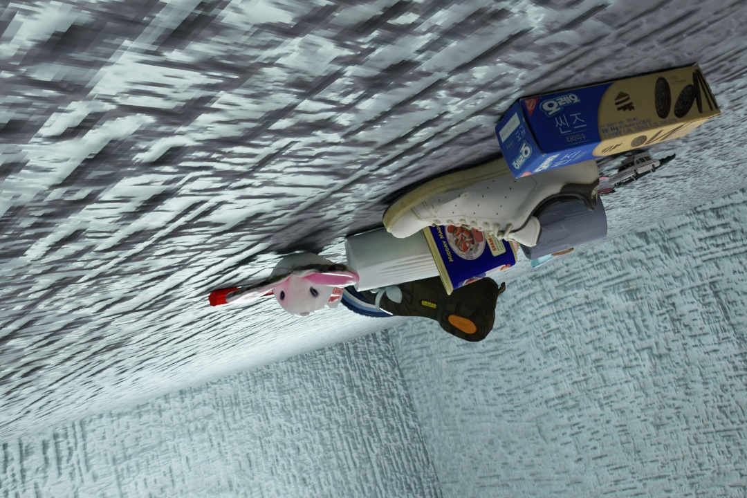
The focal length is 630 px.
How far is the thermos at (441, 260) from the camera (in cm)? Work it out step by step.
Edges: (346, 259), (517, 259)
True size across the view ≈ 22.8 cm
Apparent size = 517 - 346 = 171 px
Distance from the camera = focal length * true size / apparent size = 630 * 22.8 / 171 = 84.0 cm
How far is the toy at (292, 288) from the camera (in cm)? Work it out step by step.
Edges: (225, 300), (358, 275)
True size across the view ≈ 17.2 cm
Apparent size = sqrt((358 - 225)^2 + (300 - 275)^2) = 135 px
Distance from the camera = focal length * true size / apparent size = 630 * 17.2 / 135 = 80.3 cm
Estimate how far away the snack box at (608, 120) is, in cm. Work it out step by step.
Edges: (498, 141), (711, 90)
True size across the view ≈ 20.0 cm
Apparent size = sqrt((711 - 498)^2 + (141 - 90)^2) = 219 px
Distance from the camera = focal length * true size / apparent size = 630 * 20.0 / 219 = 57.5 cm
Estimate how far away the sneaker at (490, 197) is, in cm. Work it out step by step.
Edges: (390, 205), (594, 208)
True size across the view ≈ 22.3 cm
Apparent size = sqrt((594 - 390)^2 + (208 - 205)^2) = 204 px
Distance from the camera = focal length * true size / apparent size = 630 * 22.3 / 204 = 68.9 cm
